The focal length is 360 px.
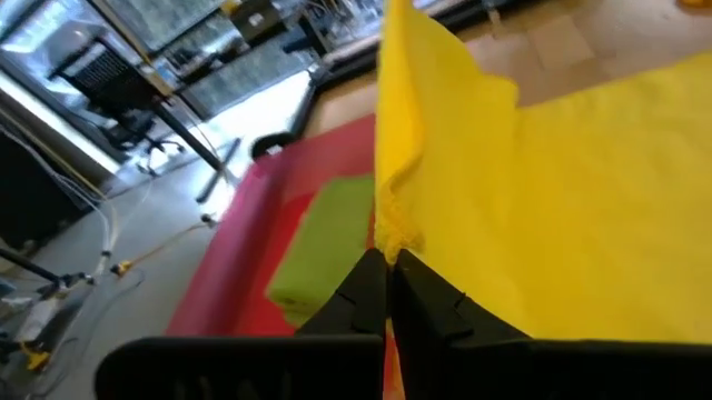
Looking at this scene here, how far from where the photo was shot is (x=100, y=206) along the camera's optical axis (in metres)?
4.103

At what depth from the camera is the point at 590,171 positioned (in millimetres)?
274

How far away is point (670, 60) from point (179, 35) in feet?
13.257

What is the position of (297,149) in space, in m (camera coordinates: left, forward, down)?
(0.071, 0.412, -0.062)

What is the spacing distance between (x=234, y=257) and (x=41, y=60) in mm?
4939

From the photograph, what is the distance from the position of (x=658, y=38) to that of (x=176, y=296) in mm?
2309

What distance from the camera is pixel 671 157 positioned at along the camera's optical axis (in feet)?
0.819

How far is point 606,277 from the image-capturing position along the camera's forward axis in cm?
21.9

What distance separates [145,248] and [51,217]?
83.15 inches

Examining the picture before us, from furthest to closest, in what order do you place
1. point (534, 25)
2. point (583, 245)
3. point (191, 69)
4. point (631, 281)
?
point (191, 69) > point (534, 25) > point (583, 245) > point (631, 281)

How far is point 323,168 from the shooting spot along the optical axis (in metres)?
0.420

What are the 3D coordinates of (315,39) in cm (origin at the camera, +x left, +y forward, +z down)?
(26.0, 212.7, -97.5)

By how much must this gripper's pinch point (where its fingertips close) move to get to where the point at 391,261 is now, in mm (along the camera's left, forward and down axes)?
(2, -13, -4)

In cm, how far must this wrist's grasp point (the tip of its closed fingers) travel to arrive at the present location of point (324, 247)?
20.8

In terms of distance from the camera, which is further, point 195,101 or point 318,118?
point 195,101

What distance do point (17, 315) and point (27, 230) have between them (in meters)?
1.629

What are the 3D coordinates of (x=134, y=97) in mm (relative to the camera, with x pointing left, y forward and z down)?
(1326, 2101, -628)

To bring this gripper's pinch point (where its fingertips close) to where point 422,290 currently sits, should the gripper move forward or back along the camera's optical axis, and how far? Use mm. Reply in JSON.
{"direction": "back", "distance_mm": 34}

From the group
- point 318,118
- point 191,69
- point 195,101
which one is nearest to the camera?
point 318,118

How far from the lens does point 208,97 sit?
3.859 meters

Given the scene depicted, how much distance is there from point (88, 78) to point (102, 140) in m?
2.840

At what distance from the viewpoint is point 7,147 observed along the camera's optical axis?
356.4 cm

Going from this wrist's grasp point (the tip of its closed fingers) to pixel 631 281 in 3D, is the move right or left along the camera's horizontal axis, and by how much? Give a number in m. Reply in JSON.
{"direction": "right", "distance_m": 0.151}

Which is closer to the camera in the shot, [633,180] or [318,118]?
[633,180]

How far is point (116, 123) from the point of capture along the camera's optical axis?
233.9cm

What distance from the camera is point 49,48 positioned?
12.067ft

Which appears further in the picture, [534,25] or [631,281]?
[534,25]
